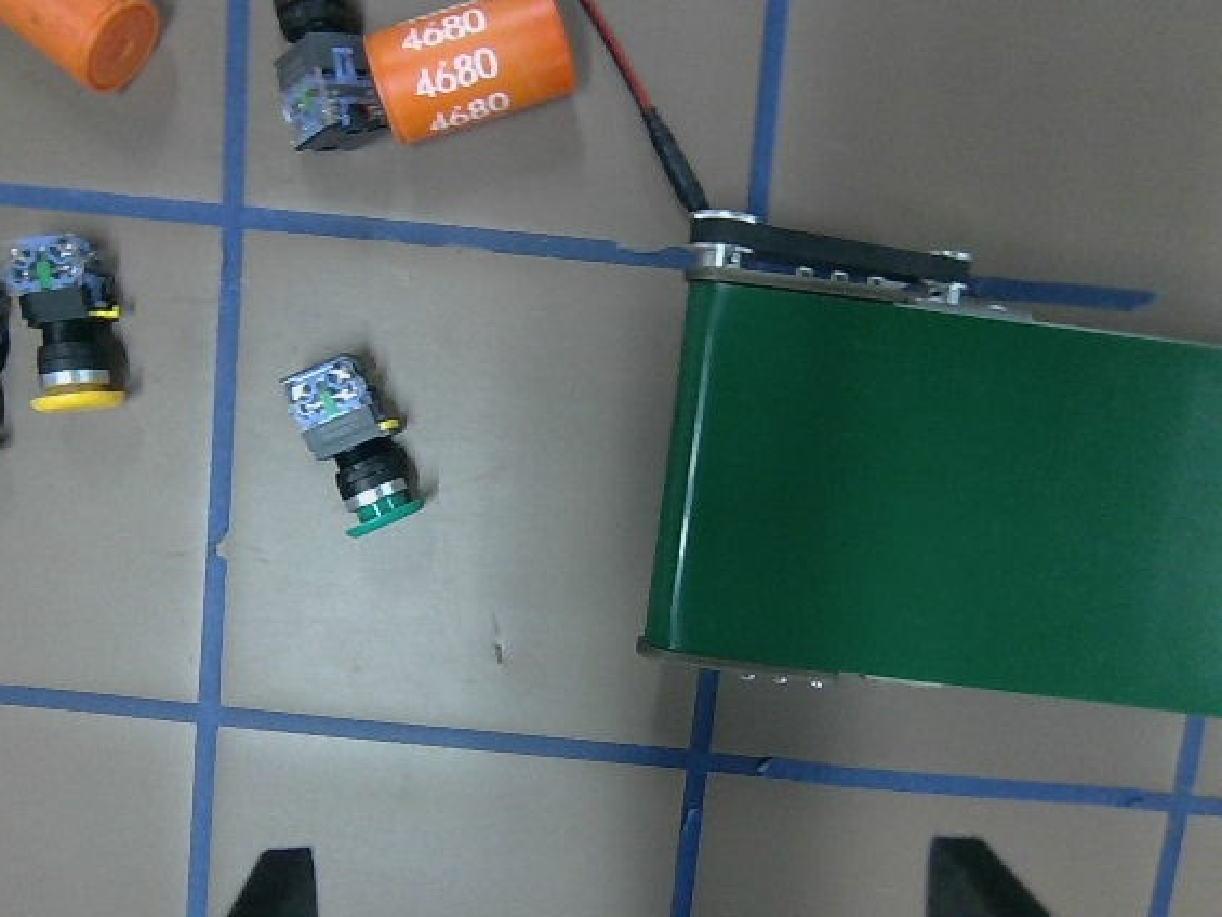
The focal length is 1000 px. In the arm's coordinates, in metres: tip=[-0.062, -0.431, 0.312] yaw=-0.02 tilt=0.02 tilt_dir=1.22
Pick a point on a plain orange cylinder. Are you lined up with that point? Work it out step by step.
Plain orange cylinder: pixel (94, 27)
Spot straight below the gripper: (563, 562)
Offset right in the image ≈ -0.189 m
Offset up in the image ≈ 0.231 m
Image right, in the arm's axes = (cos(yaw), sin(yaw)) = (cos(-0.02), sin(-0.02)) = (1.000, -0.020)
Image up, in the arm's axes = (-sin(yaw), cos(yaw)) = (0.020, 1.000)
Move = offset right · image right + offset up · image up = -0.189 · (1.000, -0.020) + 0.231 · (0.020, 1.000) = (-0.184, 0.235) m
Target = tip + move = (-0.062, -0.431) + (-0.184, 0.235) = (-0.246, -0.196) m
Length of the move = √((-0.184)² + 0.235²) = 0.298 m
Lined up (within 0.02 m)? 0.298 ≥ 0.02, so no
